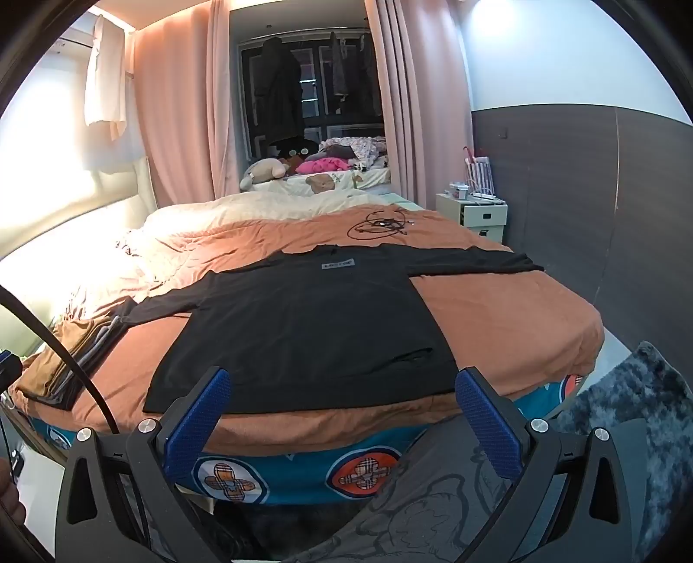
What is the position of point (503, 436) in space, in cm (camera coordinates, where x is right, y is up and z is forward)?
(4.8, -4.5, 6.3)

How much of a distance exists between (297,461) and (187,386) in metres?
0.113

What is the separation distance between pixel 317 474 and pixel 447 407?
132mm

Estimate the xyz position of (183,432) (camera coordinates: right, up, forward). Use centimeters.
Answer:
(-5.2, -4.6, 6.7)

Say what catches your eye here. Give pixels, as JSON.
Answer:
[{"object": "grey shaggy rug", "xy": [641, 389]}, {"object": "white nightstand", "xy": [472, 212]}]

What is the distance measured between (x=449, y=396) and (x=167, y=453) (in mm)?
202

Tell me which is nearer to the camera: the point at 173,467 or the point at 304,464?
the point at 173,467

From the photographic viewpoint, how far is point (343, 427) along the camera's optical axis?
0.189 meters

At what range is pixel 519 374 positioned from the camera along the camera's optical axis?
22.0cm

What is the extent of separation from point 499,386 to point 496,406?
0.595ft

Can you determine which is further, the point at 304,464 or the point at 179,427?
the point at 304,464

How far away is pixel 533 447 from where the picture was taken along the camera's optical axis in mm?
53

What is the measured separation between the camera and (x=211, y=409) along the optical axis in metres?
0.088

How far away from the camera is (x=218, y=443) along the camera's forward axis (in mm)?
174

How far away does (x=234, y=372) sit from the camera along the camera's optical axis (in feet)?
0.694

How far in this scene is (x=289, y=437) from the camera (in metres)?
0.179

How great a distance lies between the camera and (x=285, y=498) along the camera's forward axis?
21.4 centimetres
